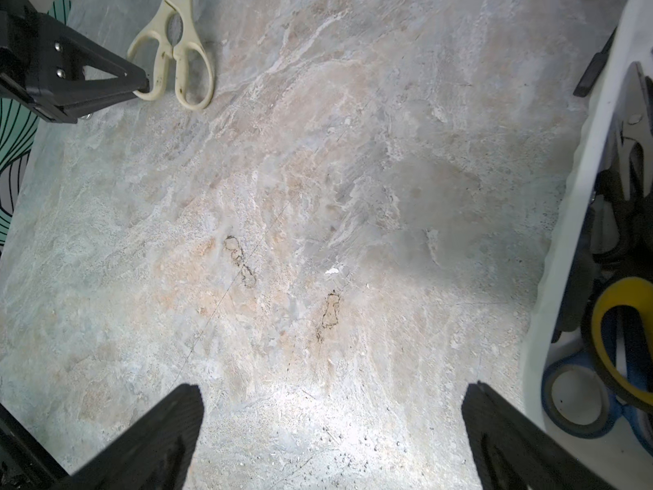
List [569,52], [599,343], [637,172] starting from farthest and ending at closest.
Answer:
1. [569,52]
2. [637,172]
3. [599,343]

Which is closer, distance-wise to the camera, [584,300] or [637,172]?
[584,300]

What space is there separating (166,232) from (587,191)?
33.5 centimetres

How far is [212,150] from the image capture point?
28.4 centimetres

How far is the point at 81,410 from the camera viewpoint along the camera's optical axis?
31.7 cm

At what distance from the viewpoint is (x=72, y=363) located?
33.2cm

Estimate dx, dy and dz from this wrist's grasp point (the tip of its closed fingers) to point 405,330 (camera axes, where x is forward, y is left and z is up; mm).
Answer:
(102, -56, -7)

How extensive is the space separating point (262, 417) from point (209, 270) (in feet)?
0.433

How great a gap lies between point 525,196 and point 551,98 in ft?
0.203

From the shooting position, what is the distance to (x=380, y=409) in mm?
198

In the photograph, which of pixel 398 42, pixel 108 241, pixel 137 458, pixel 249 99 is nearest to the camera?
pixel 137 458

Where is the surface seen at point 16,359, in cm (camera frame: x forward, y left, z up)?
(37.9, 42.6, -14.7)

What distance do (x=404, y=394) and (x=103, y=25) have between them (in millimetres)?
604

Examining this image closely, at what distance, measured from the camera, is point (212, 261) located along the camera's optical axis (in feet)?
0.883

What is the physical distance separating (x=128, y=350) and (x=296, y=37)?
1.141ft

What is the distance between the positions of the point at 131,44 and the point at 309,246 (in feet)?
1.138

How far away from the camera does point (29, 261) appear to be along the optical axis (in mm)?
398

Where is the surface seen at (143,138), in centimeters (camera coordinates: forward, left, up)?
(32.7, 22.0, 11.9)

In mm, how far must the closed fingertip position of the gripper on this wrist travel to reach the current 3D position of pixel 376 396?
122

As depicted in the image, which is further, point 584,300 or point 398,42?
point 398,42

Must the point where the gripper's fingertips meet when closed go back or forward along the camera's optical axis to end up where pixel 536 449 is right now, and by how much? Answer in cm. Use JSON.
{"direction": "back", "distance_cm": 2.9}

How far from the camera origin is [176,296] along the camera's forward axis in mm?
282

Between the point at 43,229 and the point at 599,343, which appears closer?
the point at 599,343

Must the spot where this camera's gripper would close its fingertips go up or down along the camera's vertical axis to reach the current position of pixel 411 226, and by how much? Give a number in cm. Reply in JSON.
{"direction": "up", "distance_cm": 6.2}

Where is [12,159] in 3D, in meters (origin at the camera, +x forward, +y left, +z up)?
(0.453, 0.520, 0.131)

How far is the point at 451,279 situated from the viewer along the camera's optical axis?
190 mm

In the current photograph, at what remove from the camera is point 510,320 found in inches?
6.82
